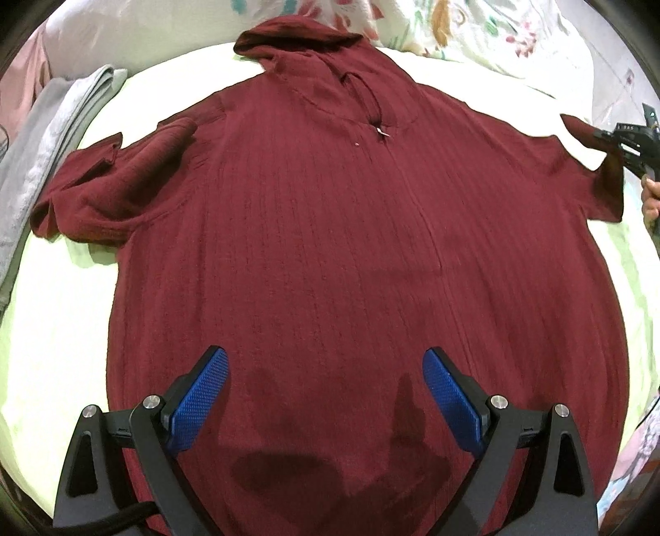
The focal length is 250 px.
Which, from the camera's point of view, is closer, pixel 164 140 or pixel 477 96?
pixel 164 140

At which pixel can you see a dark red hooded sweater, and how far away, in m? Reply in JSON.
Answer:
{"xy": [338, 230], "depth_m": 0.176}

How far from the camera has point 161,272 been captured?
0.497 feet

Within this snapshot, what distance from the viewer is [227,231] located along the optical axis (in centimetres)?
16.9

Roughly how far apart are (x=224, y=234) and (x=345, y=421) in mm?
144

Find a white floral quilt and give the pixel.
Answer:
[453, 33]

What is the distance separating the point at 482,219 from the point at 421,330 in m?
0.121

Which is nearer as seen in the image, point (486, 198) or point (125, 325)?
point (125, 325)

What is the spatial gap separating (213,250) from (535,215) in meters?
0.297

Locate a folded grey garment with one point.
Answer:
[45, 135]

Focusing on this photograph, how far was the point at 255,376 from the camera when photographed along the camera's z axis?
0.437 ft

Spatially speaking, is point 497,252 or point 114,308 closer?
point 114,308

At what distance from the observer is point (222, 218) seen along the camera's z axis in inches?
6.83

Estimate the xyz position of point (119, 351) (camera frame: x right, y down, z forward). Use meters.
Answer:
(-0.136, 0.049, 0.124)

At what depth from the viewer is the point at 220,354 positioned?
0.103 meters

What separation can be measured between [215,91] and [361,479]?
0.418 meters

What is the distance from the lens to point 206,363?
9.2 centimetres

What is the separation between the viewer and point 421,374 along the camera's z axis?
0.460ft

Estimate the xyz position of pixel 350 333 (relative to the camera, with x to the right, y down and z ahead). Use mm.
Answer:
(15, 33, 148)

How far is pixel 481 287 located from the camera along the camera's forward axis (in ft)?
0.548

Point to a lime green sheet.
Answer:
[53, 329]
